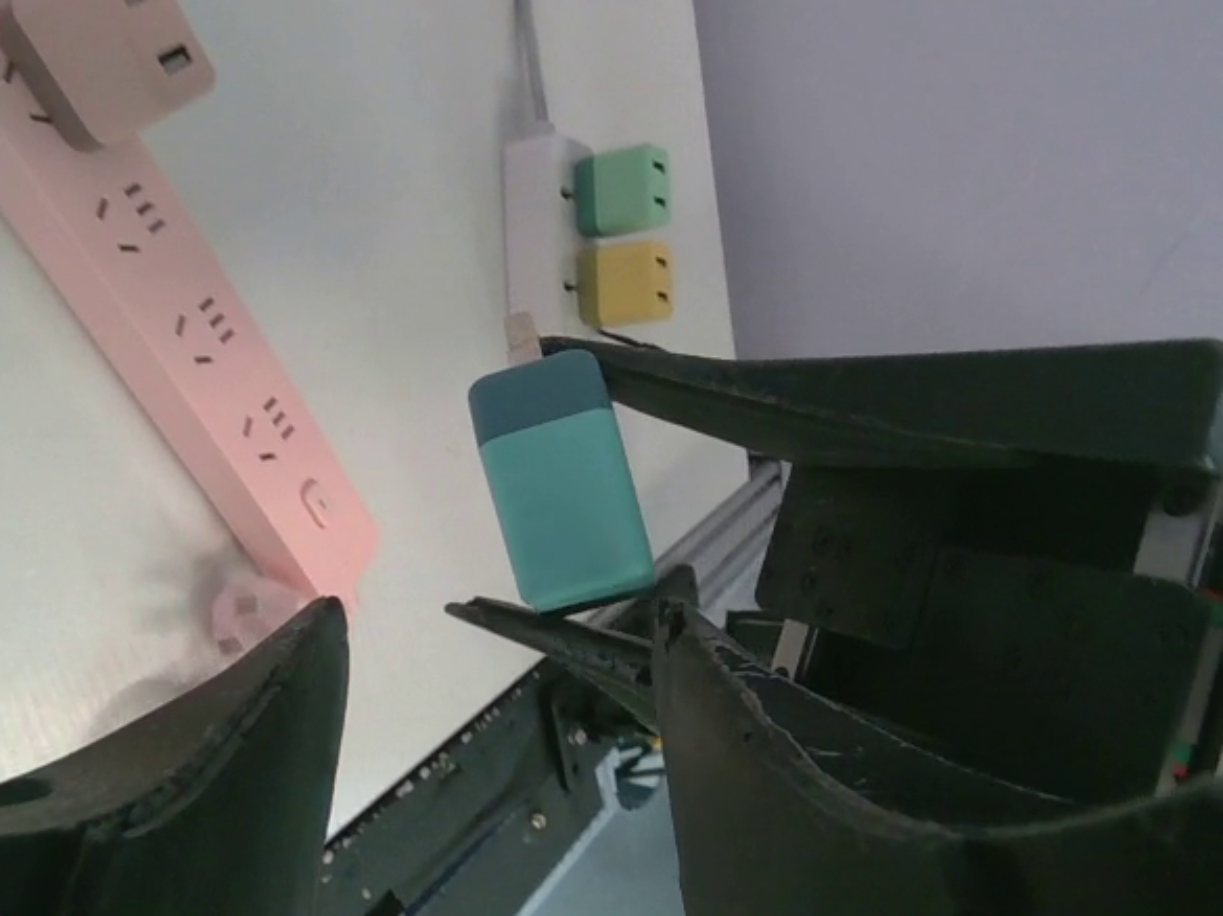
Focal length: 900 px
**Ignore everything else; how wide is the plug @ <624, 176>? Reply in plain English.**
5.0 centimeters

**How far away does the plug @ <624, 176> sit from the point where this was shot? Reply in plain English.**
46.9 centimeters.

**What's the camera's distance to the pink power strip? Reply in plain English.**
Somewhere near 27.1 centimeters.

